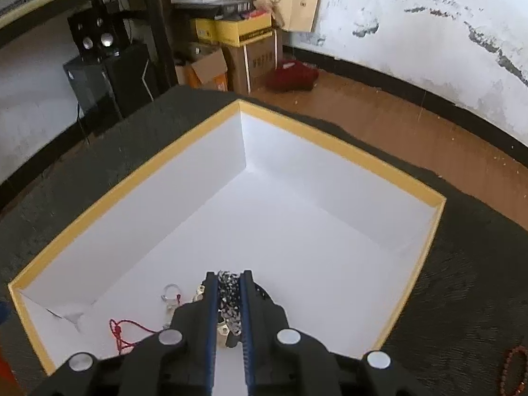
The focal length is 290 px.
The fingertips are 15.2 centimetres off the tabletop.
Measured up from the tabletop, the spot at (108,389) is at 19.9 centimetres.
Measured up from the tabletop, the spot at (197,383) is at 19.7 centimetres.
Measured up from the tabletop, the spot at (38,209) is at 0.0 centimetres.
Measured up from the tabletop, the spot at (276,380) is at 19.4 centimetres.
